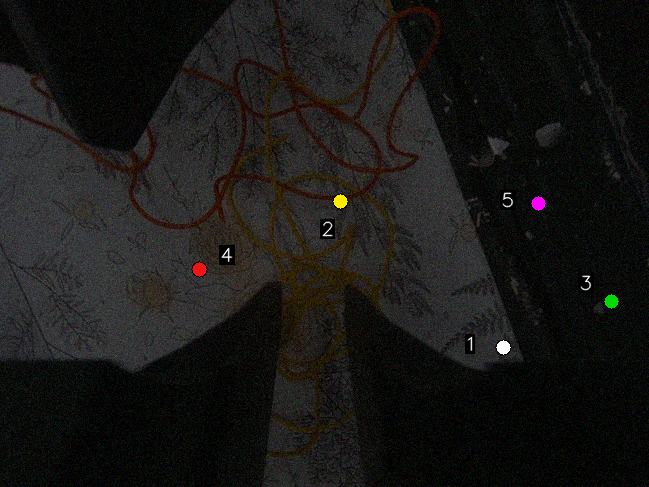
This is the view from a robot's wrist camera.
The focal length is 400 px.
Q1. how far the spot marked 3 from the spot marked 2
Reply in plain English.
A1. I get 5.8 in.

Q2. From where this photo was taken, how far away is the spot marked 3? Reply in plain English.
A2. Estimated at 7.9 in.

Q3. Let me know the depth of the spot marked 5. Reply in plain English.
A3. Depth: 7.8 in.

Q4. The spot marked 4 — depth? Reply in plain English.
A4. Close to 7.1 in.

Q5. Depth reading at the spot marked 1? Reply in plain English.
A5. Maybe 7.5 in.

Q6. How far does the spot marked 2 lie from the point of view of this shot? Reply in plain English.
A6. 7.3 in, roughly.

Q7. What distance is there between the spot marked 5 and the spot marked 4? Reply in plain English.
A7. Roughly 6.7 in.

